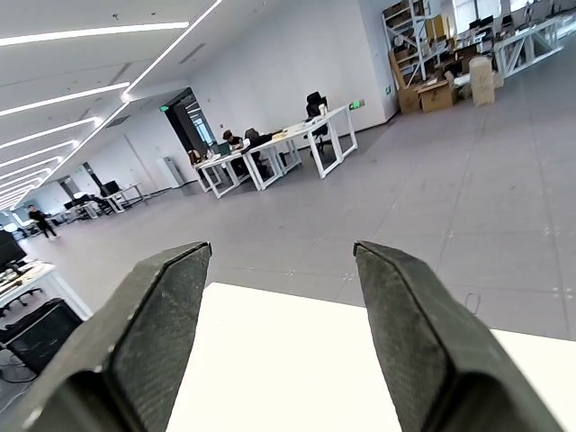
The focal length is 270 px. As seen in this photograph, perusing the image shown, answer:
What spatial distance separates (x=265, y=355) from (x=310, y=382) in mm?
109

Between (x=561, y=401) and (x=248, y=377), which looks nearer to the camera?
(x=561, y=401)

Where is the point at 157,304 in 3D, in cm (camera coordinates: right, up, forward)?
(-3.1, -1.7, 6.6)

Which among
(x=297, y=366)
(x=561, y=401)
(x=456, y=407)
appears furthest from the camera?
(x=297, y=366)

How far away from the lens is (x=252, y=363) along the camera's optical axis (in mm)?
488

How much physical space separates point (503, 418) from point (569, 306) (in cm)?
147.0

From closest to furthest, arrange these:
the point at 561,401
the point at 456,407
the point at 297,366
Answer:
the point at 456,407
the point at 561,401
the point at 297,366

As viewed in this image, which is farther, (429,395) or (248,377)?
(248,377)

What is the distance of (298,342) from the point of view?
484 millimetres

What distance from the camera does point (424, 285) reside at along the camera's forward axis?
63 mm

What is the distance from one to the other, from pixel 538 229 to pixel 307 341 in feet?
5.304

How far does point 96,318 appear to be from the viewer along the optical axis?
63 millimetres

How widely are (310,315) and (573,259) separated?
140.3cm

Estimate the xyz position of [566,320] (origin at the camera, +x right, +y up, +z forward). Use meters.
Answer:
(1.054, -0.324, 1.006)

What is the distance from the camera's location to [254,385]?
1.465 feet

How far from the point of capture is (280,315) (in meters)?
0.564

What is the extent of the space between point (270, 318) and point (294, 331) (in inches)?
3.14

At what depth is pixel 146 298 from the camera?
63 millimetres

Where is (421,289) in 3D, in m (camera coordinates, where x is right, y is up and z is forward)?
(0.031, -0.013, 0.063)

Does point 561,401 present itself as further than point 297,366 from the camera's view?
No

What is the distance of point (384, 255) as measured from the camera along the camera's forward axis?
0.256ft

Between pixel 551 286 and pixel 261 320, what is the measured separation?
4.268ft

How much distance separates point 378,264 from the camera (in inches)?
3.17
